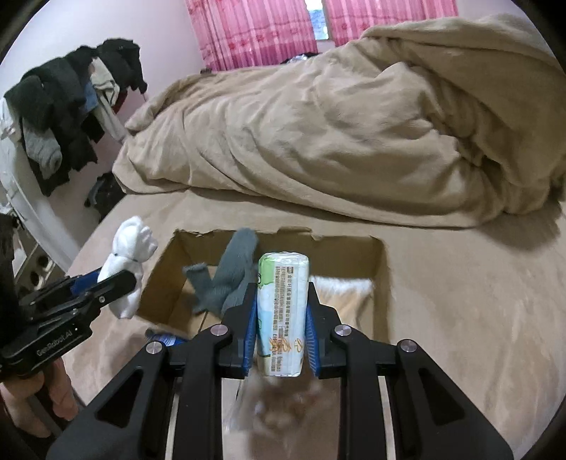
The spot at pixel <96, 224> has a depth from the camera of 1250 mm.
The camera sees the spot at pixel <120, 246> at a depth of 151 mm.
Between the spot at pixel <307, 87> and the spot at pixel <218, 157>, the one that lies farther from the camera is the spot at pixel <218, 157>.
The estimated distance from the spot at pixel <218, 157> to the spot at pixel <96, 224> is 1592 mm.
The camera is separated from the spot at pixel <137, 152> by 465 mm.
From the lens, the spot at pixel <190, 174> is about 416 mm away.
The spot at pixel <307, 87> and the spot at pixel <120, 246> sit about 348 mm from each other.
